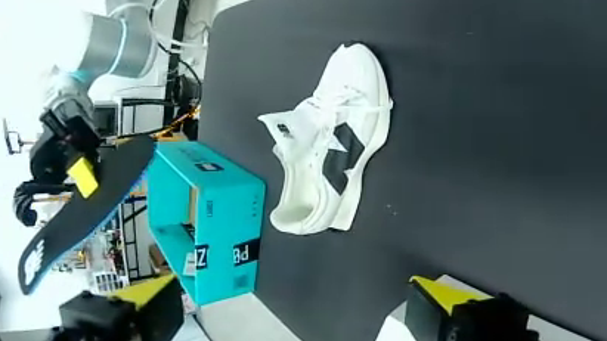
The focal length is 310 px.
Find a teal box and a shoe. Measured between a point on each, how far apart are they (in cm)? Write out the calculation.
Teal box: at (206, 201), depth ≈ 57.2 cm
Shoe: at (328, 139), depth ≈ 40.2 cm
Offset across the image ≈ 23.1 cm
Depth offset = 57.2 - 40.2 = 17.0 cm
Distance = √(offset across the image² + depth offset²) = √(23.1² + 17.0²) = 28.7 cm
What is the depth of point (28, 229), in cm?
249.0
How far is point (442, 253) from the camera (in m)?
0.36
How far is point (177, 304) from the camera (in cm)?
9.8
